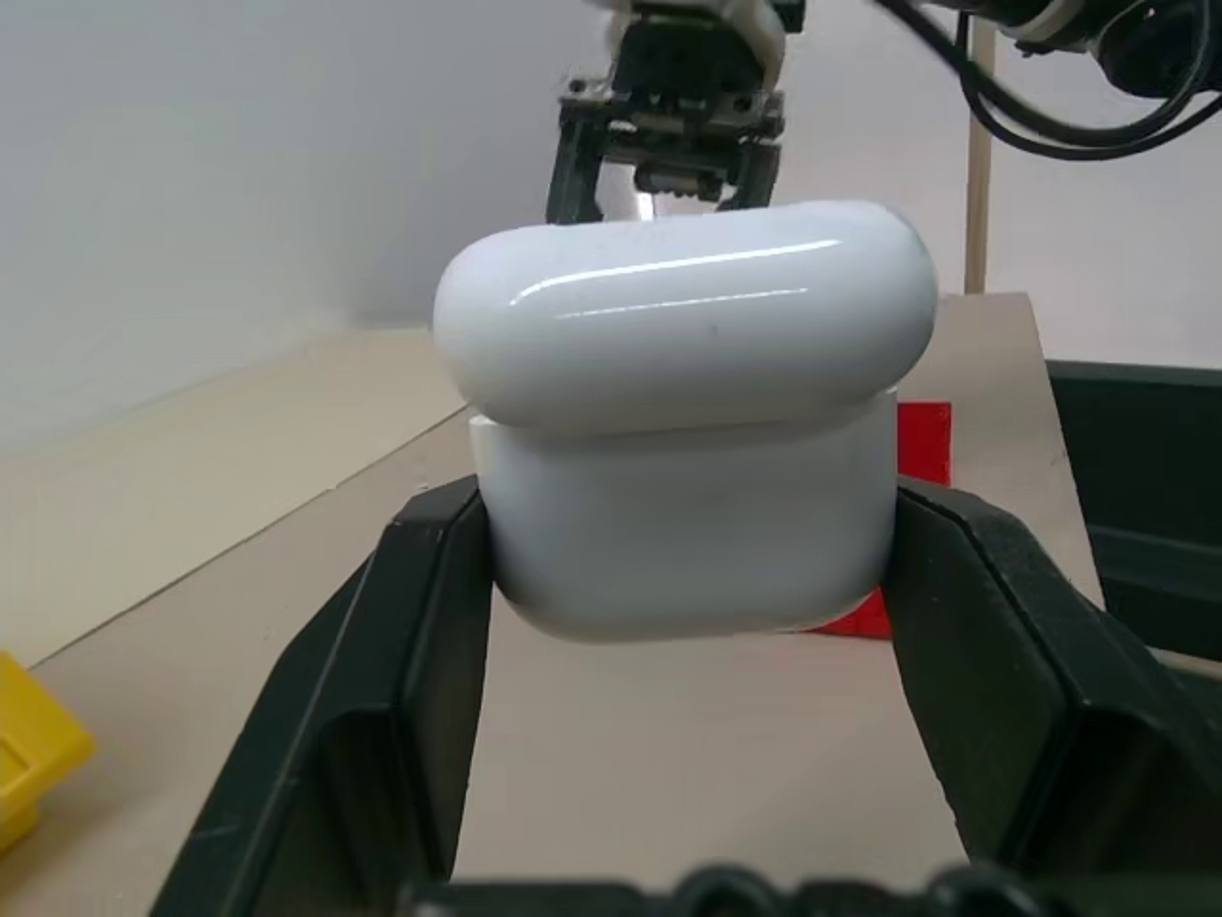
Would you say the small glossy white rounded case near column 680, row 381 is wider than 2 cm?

Yes.

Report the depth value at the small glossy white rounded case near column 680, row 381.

7.3 cm.

